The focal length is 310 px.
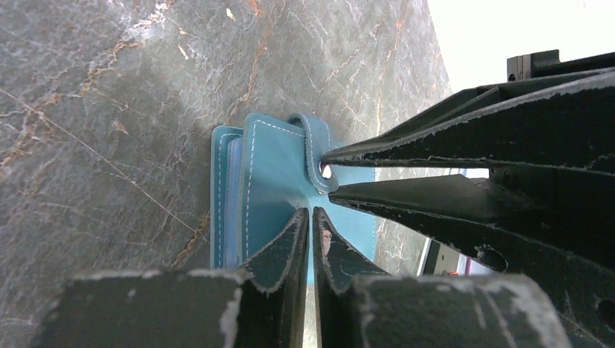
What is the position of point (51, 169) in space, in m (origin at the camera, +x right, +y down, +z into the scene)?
(-0.075, -0.002, 0.089)

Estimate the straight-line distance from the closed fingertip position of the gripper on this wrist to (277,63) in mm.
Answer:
79

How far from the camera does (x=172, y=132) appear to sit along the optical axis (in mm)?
118

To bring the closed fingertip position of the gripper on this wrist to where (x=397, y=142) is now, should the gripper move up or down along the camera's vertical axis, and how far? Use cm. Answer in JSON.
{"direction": "up", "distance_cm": 3.1}

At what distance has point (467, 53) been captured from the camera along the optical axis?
15.72 inches

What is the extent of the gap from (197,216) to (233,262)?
0.076 ft

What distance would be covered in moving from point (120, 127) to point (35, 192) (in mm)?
30

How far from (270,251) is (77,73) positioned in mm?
80

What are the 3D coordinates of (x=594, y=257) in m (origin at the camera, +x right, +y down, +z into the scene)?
(0.070, 0.021, 0.077)

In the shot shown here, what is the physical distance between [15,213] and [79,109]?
0.034 meters

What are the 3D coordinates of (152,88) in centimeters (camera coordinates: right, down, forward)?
(-5.8, -3.1, 11.2)

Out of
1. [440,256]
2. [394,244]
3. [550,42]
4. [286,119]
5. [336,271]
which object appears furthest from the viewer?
[550,42]

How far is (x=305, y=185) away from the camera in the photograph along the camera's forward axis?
15.1 centimetres

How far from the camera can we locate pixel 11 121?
8.3 cm

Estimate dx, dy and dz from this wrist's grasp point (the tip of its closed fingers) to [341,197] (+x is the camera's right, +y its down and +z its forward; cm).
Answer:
(1.6, -0.8, 0.2)

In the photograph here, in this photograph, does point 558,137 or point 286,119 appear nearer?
point 558,137

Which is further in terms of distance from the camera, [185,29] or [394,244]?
[394,244]

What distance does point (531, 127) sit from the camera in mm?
82

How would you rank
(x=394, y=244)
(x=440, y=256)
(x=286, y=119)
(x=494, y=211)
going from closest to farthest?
(x=494, y=211) → (x=286, y=119) → (x=394, y=244) → (x=440, y=256)

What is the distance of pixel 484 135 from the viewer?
0.094m

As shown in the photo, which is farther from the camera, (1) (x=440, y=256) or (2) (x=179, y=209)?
(1) (x=440, y=256)

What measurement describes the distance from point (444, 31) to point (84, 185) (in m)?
0.415

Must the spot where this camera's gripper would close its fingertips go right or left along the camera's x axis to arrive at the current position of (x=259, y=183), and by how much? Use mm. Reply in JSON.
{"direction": "left", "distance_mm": 20}

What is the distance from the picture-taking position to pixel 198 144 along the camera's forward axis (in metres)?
0.126

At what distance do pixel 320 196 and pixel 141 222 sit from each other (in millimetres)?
81

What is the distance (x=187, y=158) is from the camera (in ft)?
0.401

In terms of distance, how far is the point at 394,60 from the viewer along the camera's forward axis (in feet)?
0.910
